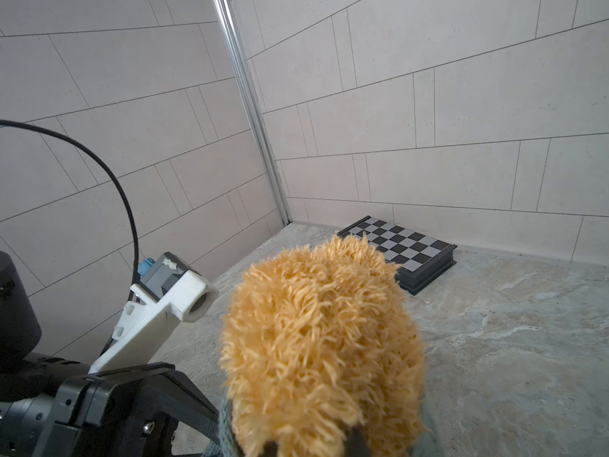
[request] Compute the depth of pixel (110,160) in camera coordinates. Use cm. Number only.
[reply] 58.4
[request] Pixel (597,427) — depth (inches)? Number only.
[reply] 9.8
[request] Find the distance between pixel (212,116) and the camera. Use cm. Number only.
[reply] 73.5
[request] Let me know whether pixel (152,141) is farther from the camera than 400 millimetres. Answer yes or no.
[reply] yes
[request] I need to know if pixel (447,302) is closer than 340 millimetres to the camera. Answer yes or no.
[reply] no
